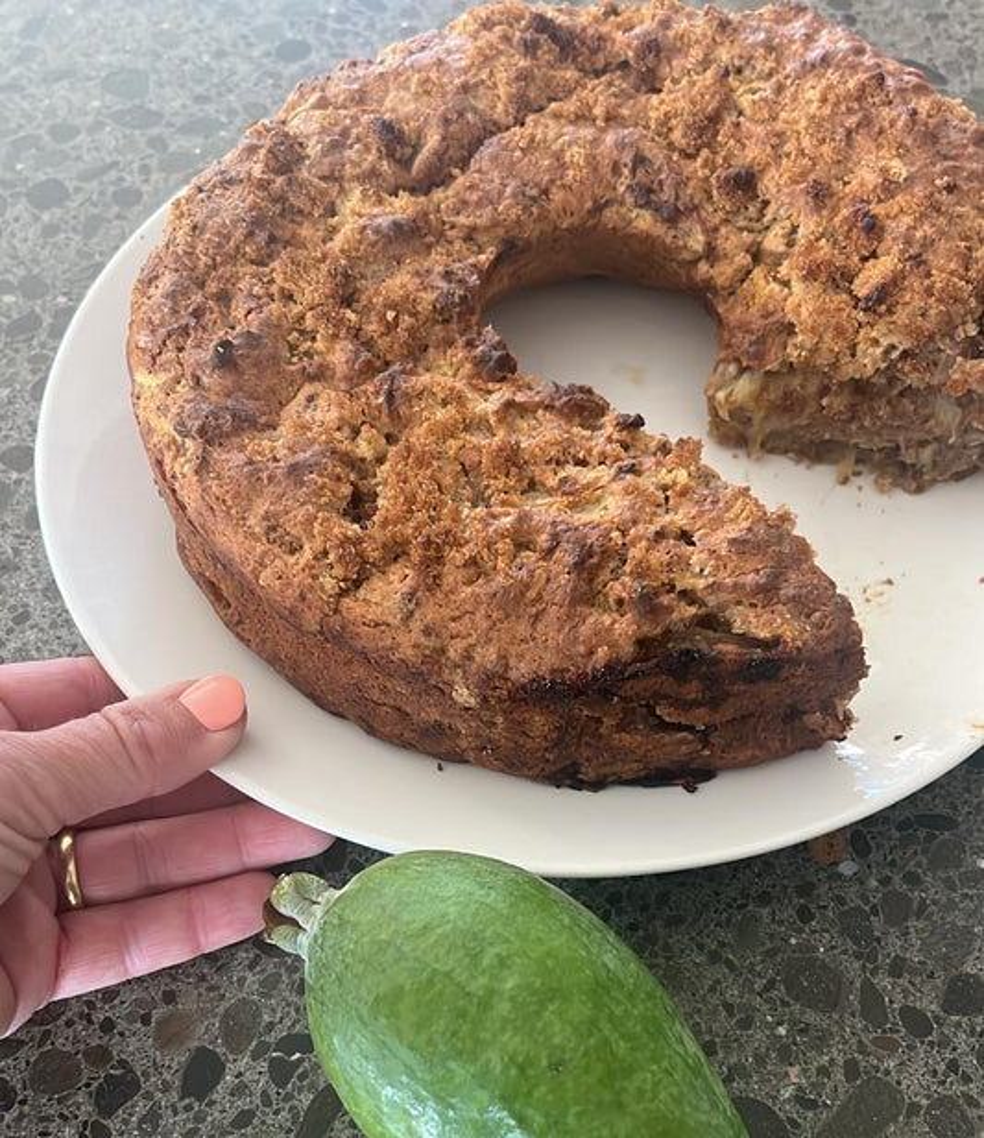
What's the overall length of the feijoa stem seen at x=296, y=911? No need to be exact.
14 mm.
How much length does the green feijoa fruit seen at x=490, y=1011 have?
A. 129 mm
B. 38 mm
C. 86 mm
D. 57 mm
C
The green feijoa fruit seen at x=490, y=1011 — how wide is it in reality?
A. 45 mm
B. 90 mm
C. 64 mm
A
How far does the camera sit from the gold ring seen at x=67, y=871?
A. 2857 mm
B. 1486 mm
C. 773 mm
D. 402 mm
D
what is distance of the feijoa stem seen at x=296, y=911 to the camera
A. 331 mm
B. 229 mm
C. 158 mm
A
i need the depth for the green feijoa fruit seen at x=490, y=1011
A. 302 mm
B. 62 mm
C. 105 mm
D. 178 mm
A
